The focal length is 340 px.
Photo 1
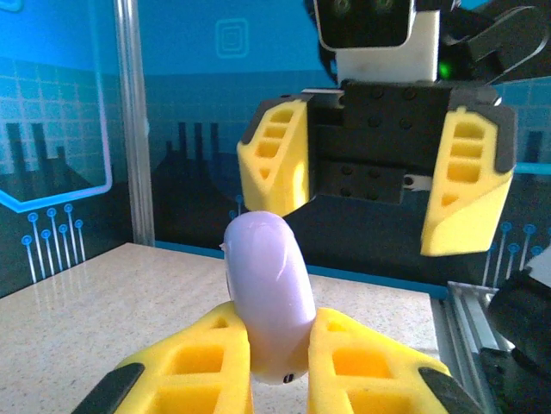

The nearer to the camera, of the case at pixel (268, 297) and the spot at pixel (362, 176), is the case at pixel (268, 297).
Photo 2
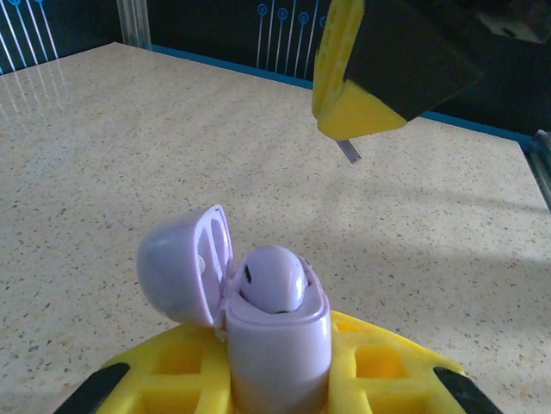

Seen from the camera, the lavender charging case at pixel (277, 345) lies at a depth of 5 cm.
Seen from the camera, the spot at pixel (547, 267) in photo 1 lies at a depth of 32 cm.
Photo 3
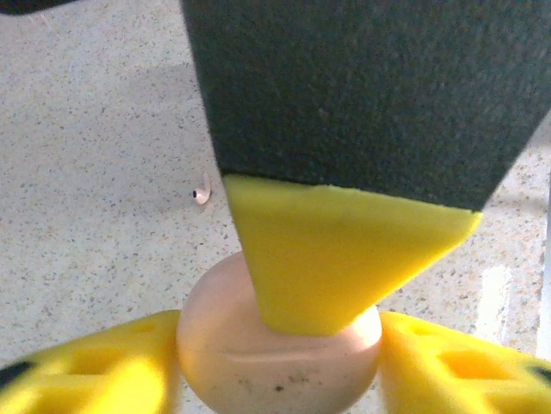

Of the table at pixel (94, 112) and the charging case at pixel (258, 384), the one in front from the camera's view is the charging case.
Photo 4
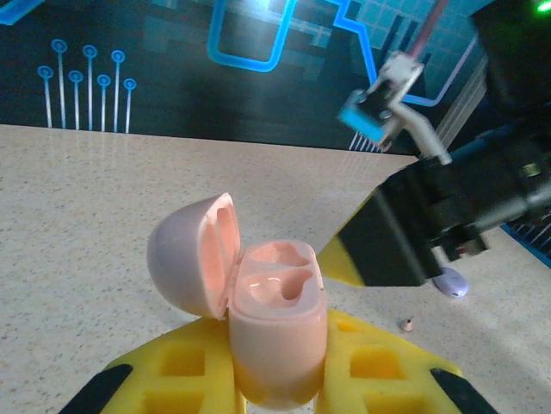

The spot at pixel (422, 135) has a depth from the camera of 21 cm.
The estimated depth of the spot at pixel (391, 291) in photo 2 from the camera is 25 cm.
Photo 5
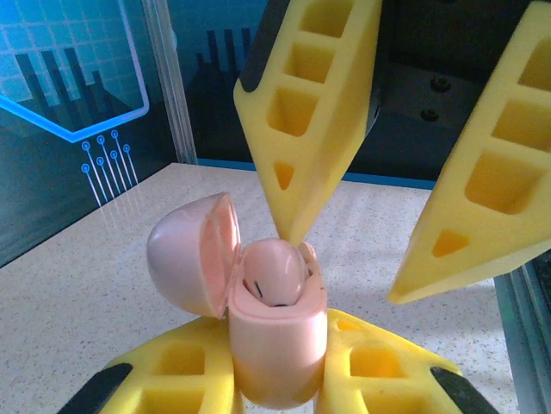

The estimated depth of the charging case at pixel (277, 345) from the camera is 6 cm.
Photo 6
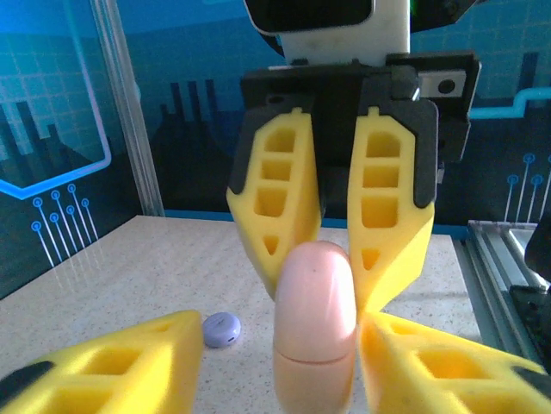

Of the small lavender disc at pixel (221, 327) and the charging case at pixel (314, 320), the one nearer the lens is the charging case.
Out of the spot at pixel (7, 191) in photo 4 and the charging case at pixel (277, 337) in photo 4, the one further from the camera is the spot at pixel (7, 191) in photo 4.
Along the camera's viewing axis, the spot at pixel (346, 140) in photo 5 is 9 cm out.
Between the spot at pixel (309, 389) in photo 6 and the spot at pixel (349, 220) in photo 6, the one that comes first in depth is the spot at pixel (309, 389) in photo 6.
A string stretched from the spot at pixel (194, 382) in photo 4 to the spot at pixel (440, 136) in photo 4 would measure 98 cm.
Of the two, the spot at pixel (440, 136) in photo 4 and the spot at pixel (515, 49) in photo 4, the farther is the spot at pixel (440, 136) in photo 4.
